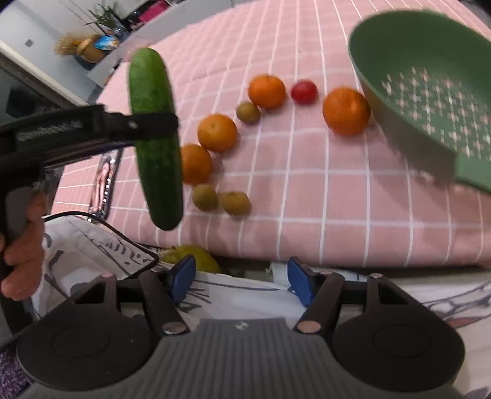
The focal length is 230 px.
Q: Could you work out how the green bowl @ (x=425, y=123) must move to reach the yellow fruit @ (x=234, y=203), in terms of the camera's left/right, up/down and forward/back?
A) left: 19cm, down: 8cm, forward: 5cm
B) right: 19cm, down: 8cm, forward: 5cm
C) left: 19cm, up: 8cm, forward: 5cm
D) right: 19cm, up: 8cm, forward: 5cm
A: A
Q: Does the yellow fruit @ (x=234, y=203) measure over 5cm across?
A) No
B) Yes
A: A
